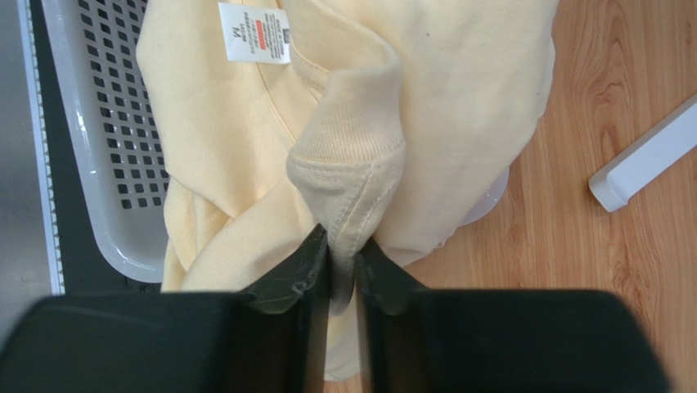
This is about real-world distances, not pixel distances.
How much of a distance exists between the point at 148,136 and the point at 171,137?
0.127 metres

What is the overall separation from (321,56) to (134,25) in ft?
0.709

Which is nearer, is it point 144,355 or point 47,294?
point 144,355

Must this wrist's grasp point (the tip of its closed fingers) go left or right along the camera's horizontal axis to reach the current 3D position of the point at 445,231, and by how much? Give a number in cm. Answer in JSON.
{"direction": "right", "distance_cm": 4.3}

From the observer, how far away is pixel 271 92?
158 millimetres

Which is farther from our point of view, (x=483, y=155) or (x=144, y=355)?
(x=483, y=155)

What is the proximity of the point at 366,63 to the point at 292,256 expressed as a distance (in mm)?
74

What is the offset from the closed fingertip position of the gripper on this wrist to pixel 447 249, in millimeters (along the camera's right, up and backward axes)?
(96, -34, -177)

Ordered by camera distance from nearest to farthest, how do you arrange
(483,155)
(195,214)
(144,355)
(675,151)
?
(144,355) → (483,155) → (195,214) → (675,151)

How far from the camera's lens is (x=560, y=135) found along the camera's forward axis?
1.074ft

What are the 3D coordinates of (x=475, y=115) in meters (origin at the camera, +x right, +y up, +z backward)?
(0.050, 0.030, -0.133)

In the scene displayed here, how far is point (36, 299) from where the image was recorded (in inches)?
12.48

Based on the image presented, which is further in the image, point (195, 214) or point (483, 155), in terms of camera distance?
point (195, 214)

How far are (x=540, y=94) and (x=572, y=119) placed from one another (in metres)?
0.236

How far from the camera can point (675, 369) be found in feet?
1.089

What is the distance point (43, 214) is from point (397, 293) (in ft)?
1.214

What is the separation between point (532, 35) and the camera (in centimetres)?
12.9

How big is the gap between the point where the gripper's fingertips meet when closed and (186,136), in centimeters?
8.3

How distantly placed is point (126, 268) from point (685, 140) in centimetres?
45.6

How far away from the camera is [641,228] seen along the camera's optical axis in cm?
33.0

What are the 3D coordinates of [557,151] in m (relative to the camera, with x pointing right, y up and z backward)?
(0.199, 0.039, -0.327)

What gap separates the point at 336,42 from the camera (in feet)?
0.436

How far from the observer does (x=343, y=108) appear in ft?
0.362

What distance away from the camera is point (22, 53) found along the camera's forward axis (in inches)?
12.37

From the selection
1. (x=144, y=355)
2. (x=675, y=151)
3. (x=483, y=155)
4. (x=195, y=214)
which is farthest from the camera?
(x=675, y=151)

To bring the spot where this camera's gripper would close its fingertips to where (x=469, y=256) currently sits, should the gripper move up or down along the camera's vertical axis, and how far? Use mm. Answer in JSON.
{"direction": "down", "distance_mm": 41}

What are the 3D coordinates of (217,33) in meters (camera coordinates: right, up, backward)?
(-0.057, 0.071, -0.156)
